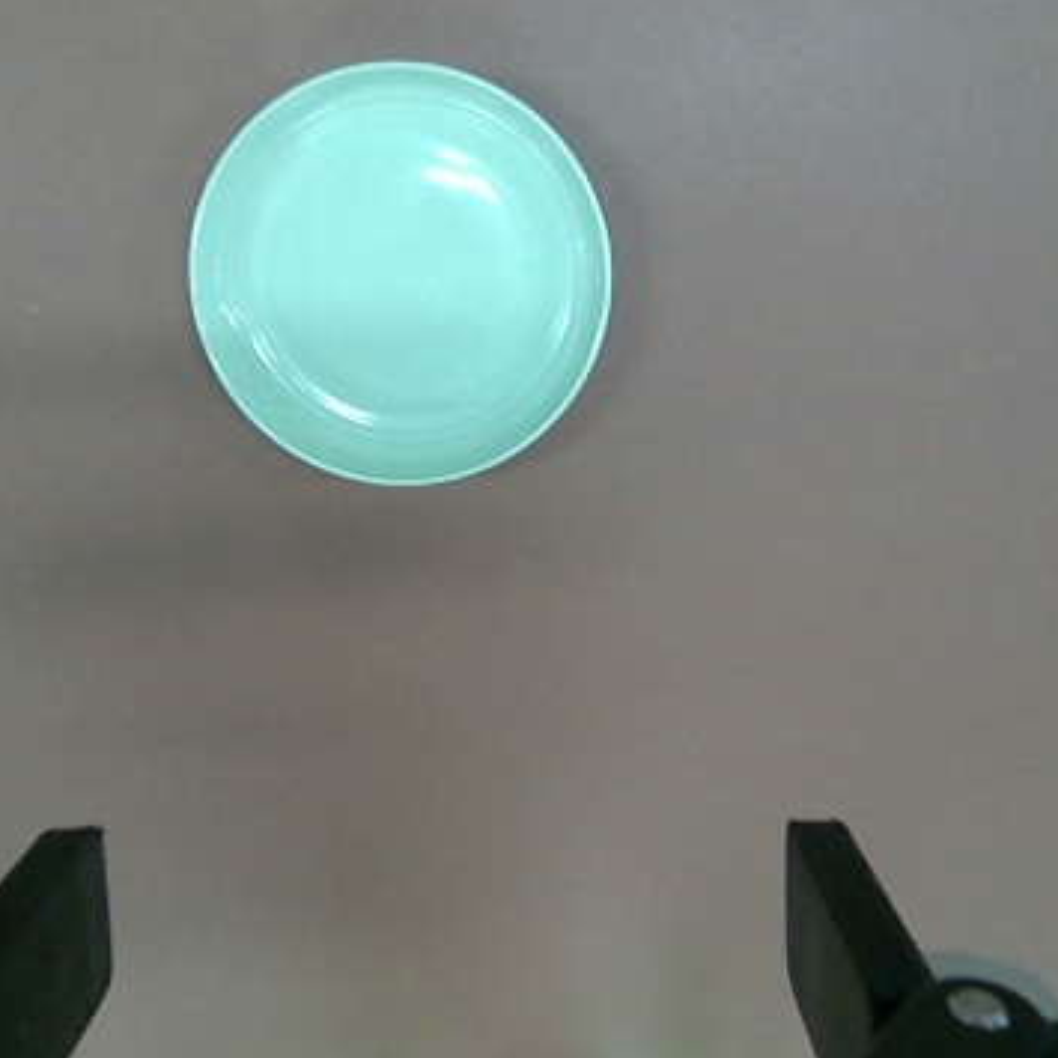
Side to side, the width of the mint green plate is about 0.196 metres.
